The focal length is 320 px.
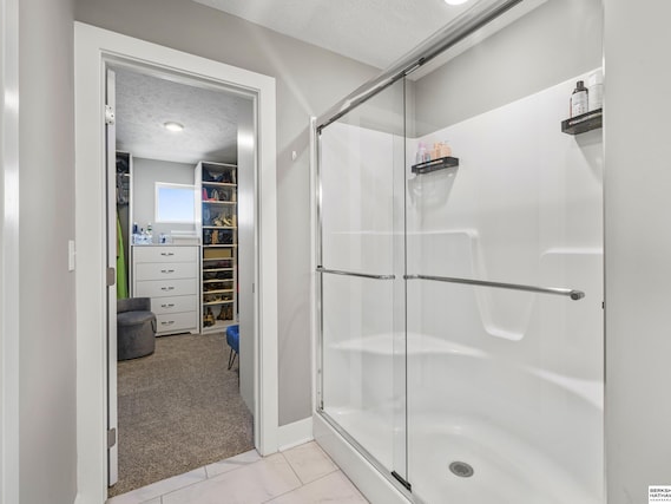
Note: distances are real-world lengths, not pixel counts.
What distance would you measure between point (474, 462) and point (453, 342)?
2.13ft

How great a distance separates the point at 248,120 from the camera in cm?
224

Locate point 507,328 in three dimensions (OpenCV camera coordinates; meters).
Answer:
(0.98, 0.44, 1.78)

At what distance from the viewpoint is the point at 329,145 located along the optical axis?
2.06 meters

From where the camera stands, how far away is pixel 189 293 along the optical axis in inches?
181

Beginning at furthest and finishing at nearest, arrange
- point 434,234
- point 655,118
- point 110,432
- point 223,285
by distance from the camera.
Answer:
point 223,285 → point 434,234 → point 110,432 → point 655,118

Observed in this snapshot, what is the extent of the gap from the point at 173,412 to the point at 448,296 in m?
2.18

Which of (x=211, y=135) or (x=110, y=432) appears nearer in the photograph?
(x=110, y=432)

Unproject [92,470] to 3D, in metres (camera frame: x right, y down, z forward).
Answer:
(-1.12, 1.01, 1.49)

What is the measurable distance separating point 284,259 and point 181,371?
2.06 meters

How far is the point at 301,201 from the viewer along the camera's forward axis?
2045 mm

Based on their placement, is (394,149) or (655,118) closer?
(655,118)

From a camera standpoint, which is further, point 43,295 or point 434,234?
point 434,234

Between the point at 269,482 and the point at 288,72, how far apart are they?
7.70 ft

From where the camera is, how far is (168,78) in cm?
171

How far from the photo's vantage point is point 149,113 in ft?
10.5

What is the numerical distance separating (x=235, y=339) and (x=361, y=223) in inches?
66.6

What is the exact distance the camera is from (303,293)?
2.06 meters

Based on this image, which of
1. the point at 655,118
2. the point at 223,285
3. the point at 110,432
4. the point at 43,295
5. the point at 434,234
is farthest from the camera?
the point at 223,285

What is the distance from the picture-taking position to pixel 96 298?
1491mm

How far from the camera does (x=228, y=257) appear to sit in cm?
493

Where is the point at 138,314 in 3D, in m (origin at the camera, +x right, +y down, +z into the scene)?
(-2.29, 0.73, 3.73)

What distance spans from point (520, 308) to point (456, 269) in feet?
1.38
